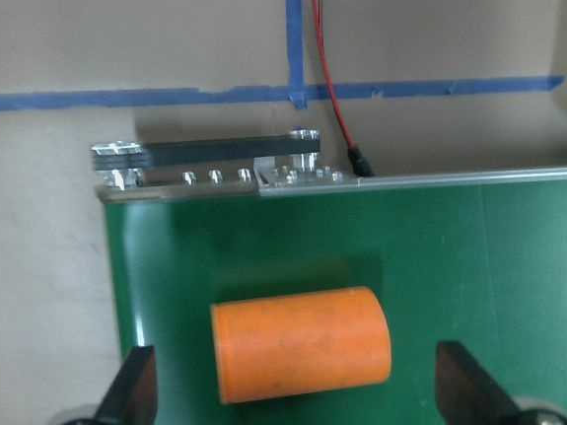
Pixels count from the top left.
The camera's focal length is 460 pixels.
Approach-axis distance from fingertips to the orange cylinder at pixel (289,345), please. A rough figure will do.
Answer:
Approx. 5 cm.
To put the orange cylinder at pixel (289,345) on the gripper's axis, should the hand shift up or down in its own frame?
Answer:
Down.
